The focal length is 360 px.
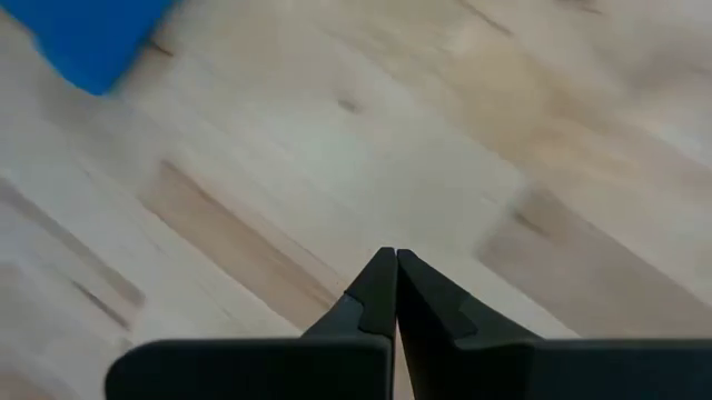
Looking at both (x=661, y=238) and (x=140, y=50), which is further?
(x=140, y=50)

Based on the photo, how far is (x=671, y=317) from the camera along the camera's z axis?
15.9 cm

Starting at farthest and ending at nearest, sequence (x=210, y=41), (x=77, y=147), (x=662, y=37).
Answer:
(x=77, y=147), (x=210, y=41), (x=662, y=37)

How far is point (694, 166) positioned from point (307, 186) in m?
0.171

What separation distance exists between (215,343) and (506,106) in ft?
0.524

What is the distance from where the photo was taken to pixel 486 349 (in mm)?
47

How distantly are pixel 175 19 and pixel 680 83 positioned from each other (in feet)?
0.779

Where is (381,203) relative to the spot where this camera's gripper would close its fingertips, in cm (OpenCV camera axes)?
(-0.2, -1.8, 6.8)

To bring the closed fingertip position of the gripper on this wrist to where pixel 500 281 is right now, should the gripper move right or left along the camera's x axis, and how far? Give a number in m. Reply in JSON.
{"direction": "right", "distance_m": 0.054}

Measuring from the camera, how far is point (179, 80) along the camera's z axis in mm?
189

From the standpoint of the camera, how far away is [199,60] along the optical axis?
0.186 m

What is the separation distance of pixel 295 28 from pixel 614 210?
17.0 centimetres

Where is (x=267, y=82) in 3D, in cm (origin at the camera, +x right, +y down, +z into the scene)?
(-4.8, -6.0, 18.0)

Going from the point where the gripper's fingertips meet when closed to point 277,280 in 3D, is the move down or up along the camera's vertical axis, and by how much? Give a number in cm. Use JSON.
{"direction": "down", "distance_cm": 2.3}

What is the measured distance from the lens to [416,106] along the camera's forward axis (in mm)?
168

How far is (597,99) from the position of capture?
0.155 metres

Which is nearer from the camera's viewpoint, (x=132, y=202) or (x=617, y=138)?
(x=617, y=138)

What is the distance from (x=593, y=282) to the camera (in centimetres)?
16.3

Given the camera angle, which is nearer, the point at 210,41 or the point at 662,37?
the point at 662,37

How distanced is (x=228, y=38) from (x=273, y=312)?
145 mm

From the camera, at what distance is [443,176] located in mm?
170

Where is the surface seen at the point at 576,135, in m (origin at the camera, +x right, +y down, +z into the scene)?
(0.094, -0.030, 0.158)

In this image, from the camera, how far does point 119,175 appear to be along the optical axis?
0.662ft

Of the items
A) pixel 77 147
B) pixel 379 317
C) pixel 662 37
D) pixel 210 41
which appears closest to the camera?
pixel 379 317

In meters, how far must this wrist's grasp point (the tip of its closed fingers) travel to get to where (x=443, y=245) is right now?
0.070

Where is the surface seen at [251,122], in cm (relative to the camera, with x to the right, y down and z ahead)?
(-5.7, -4.1, 18.4)

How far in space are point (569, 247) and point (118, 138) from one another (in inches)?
9.46
